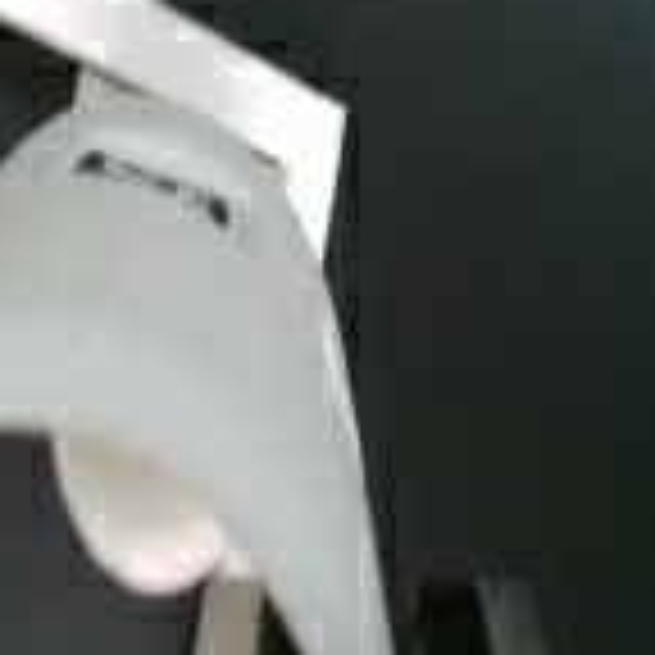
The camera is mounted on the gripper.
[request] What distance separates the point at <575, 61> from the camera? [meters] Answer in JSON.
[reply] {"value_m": 0.358}
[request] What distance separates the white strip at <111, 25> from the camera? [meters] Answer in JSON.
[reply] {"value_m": 0.274}
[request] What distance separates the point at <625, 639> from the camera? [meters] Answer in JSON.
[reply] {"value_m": 0.401}
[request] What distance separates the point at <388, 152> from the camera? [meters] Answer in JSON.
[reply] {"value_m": 0.339}
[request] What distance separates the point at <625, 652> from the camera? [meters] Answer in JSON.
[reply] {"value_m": 0.402}
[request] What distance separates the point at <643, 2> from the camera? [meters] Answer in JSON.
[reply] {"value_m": 0.365}
